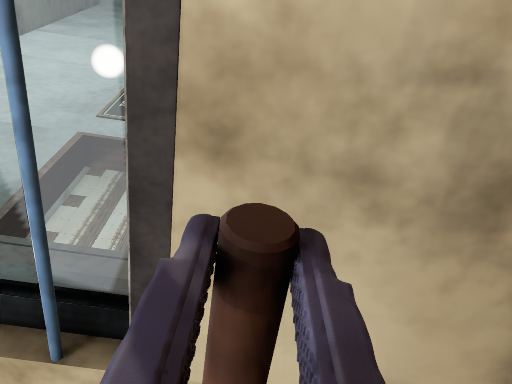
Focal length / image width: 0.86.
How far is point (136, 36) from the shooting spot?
0.385m

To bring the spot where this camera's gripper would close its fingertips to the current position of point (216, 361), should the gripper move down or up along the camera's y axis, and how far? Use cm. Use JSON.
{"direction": "down", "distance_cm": 4.4}

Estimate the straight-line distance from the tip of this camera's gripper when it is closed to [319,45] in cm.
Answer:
26.3

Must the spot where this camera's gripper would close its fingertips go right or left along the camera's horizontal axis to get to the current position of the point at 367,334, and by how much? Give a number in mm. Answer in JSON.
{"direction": "right", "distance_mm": 27}

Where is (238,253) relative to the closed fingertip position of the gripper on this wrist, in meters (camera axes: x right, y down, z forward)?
(-0.005, 0.000, -0.032)

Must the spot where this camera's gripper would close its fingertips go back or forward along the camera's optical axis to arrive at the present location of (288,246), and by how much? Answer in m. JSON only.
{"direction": "back", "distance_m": 0.030}

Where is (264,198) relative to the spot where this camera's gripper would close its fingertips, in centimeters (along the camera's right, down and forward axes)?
(0.9, -1.2, 29.4)

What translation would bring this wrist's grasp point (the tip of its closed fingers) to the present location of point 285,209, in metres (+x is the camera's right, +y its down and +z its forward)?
(0.032, 0.000, 0.300)

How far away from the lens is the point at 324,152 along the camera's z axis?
16.98 inches

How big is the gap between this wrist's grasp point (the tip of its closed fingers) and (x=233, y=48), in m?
0.262

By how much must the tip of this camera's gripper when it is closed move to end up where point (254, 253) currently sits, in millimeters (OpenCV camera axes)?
(0, 0, -34)

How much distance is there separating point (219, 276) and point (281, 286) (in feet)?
0.068

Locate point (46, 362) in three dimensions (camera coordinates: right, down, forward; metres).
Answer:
(-0.294, 0.239, 0.618)

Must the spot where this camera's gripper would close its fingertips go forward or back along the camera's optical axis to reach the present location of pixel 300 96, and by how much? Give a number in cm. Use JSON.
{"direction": "forward", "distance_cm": 23.7}

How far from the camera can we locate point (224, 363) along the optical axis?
16.1cm

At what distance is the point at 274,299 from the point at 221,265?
0.070ft

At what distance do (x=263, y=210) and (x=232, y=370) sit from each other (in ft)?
0.203

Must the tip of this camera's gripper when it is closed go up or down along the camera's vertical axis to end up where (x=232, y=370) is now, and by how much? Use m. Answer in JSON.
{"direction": "down", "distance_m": 0.047}

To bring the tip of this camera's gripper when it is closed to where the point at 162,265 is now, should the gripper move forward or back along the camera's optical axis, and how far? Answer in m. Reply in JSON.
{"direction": "back", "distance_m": 0.044}

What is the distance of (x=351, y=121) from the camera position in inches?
16.29
